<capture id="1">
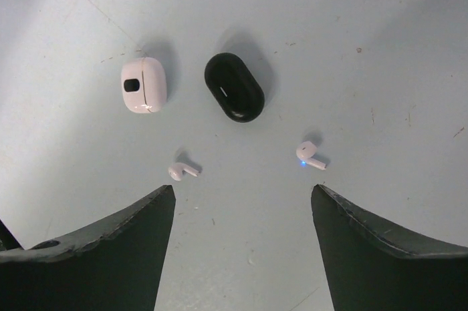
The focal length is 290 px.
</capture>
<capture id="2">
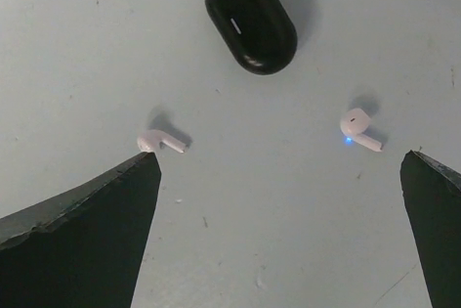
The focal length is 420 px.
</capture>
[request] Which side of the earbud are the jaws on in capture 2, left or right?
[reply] left
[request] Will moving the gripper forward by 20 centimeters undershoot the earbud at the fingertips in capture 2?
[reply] nope
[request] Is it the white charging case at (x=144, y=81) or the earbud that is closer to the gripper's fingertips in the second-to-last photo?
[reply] the earbud
